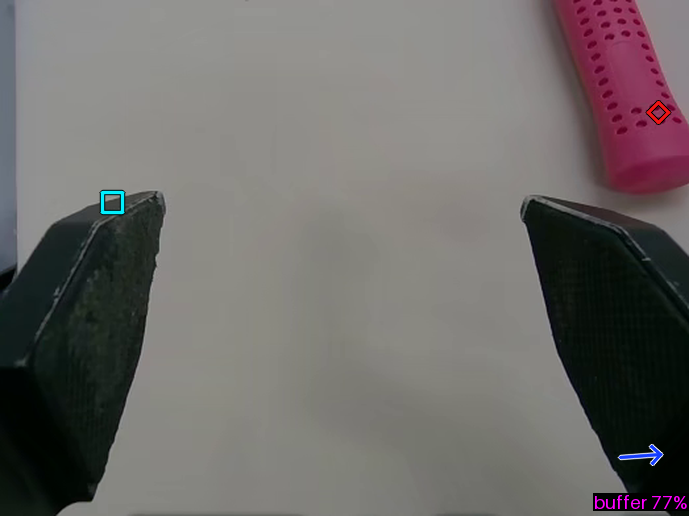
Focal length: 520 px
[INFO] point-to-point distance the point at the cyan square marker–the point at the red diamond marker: 14.4 cm.
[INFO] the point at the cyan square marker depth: 8.7 cm.
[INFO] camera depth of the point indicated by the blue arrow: 6.5 cm.
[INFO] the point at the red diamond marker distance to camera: 14.6 cm.
